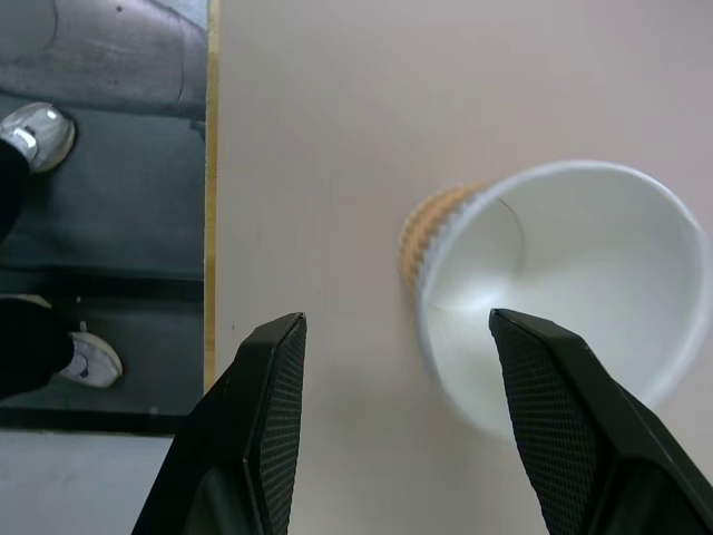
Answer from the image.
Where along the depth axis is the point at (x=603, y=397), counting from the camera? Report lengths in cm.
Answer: approx. 6.6 cm
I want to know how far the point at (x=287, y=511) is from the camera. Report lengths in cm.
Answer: approx. 7.6 cm
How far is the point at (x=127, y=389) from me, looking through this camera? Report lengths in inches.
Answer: approx. 38.5 in
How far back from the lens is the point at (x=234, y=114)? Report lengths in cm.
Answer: approx. 17.0 cm
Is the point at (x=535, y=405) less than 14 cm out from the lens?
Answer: yes
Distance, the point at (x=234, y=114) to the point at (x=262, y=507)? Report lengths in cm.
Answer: approx. 14.6 cm
